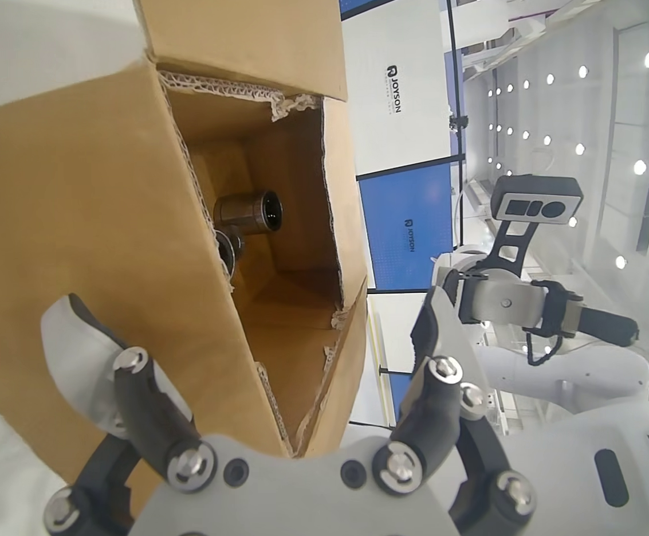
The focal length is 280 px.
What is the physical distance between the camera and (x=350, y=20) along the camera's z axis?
2445 mm

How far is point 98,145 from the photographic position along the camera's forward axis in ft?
0.278

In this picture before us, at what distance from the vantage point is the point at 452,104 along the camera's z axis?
8.585 feet

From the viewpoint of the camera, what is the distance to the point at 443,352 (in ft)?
0.309

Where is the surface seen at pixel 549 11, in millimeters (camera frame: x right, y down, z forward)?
(3416, -3870, 4083)

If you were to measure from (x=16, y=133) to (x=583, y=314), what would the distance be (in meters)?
0.355

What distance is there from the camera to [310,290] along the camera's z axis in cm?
39.7

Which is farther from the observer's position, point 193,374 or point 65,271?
point 193,374

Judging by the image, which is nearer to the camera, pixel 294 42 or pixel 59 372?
pixel 59 372

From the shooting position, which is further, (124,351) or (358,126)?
(358,126)

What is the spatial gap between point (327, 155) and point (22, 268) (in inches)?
9.45

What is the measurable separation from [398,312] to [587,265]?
4135 millimetres

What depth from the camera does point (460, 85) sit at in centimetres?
254.9

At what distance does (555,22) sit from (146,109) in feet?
21.216

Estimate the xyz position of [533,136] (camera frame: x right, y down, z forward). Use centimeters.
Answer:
(396.9, -250.8, 546.3)

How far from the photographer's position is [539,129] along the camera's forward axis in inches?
209.85

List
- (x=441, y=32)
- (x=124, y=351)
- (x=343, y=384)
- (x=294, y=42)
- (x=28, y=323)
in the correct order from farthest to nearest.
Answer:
(x=441, y=32), (x=343, y=384), (x=294, y=42), (x=28, y=323), (x=124, y=351)

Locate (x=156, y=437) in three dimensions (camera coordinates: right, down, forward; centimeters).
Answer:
(-4.1, 4.2, 6.1)

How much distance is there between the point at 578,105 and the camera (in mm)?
4529

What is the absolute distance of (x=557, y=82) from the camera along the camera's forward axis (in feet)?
15.655

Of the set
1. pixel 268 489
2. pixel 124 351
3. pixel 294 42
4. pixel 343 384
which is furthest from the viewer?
pixel 343 384

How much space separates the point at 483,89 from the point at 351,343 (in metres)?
7.006

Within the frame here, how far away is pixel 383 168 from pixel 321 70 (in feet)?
9.642
